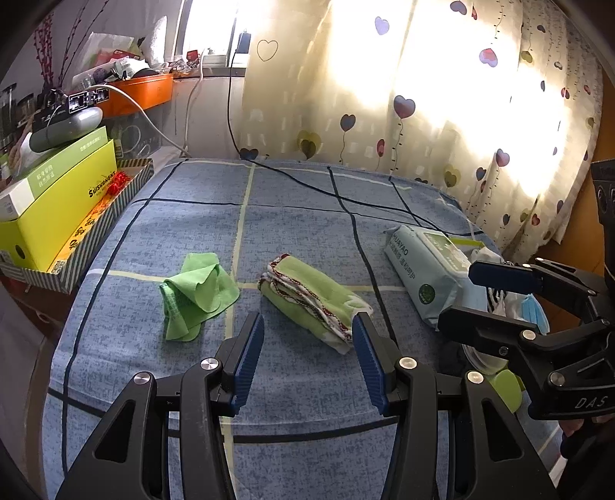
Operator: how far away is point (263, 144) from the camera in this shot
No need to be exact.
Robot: Approximately 51 cm.
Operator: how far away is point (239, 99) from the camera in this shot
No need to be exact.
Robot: Approximately 45 cm.
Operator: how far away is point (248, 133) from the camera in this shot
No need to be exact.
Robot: Approximately 48 cm.
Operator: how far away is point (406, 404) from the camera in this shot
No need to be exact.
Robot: Approximately 6 cm.
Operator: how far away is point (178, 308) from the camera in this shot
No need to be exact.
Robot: Approximately 19 cm.
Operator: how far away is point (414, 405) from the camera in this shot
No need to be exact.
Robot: Approximately 6 cm.
